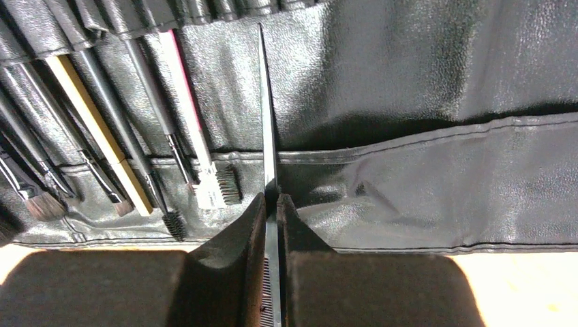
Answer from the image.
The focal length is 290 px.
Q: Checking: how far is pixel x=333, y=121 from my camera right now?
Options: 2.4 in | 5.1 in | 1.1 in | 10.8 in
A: 5.1 in
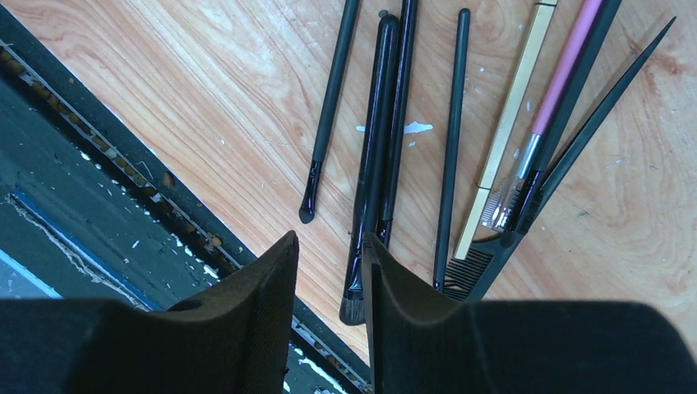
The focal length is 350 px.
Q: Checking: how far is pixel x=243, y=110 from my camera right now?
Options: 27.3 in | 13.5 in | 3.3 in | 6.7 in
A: 6.7 in
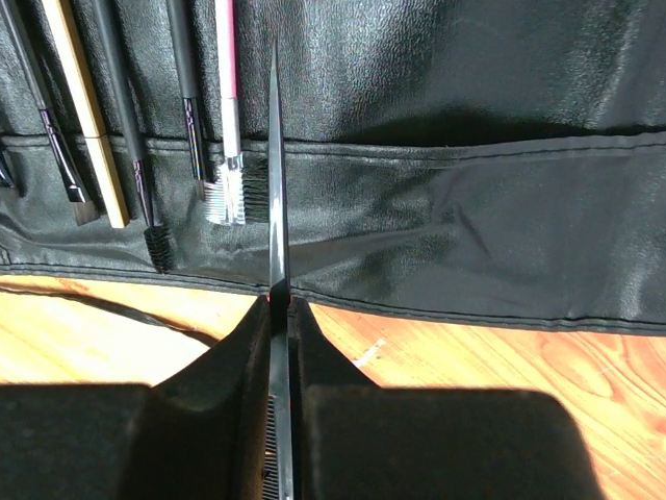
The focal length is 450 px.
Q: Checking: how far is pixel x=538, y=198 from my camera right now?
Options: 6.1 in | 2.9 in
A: 6.1 in
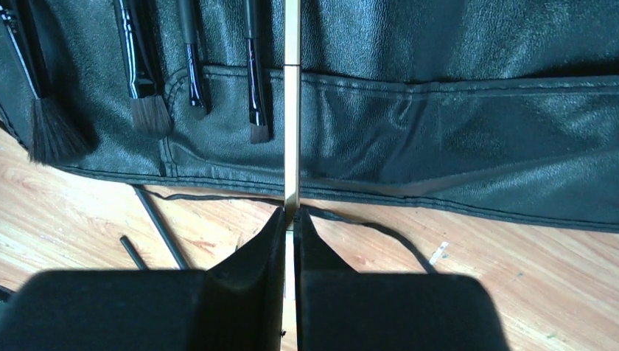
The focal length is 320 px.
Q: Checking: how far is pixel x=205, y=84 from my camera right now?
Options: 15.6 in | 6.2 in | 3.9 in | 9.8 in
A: 6.2 in
